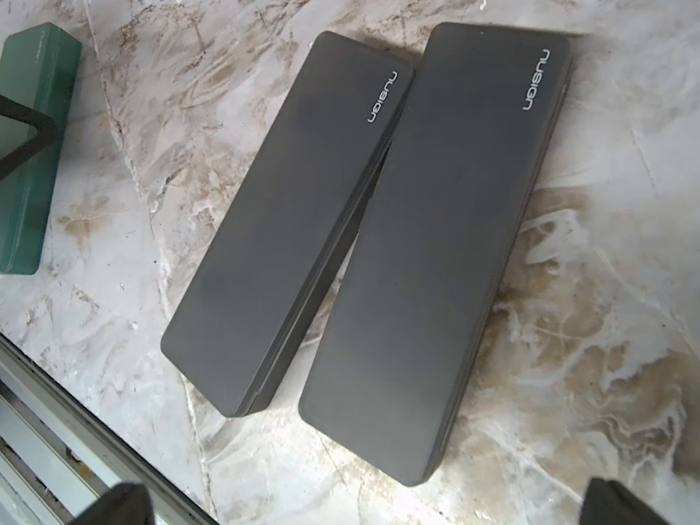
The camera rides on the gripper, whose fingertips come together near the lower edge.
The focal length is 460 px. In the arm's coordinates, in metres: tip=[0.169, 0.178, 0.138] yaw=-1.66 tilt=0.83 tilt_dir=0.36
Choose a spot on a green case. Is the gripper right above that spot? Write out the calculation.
Green case: pixel (5, 225)
Going straight down, the gripper lands at: (493, 437)
Error right in the picture ≈ -0.355 m
Error up in the picture ≈ 0.126 m
Picture right, in the arm's axes = (cos(yaw), sin(yaw)) = (cos(-1.66), sin(-1.66)) = (-0.089, -0.996)
Picture up, in the arm's axes = (-sin(yaw), cos(yaw)) = (0.996, -0.089)
Move = error right · picture right + error up · picture up = -0.355 · (-0.089, -0.996) + 0.126 · (0.996, -0.089) = (0.157, 0.342) m
Goal = tip + move = (0.169, 0.178) + (0.157, 0.342) = (0.326, 0.520) m
Distance to move = √(0.157² + 0.342²) = 0.376 m
Lined up (within 0.02 m)? 0.376 ≥ 0.02, so no
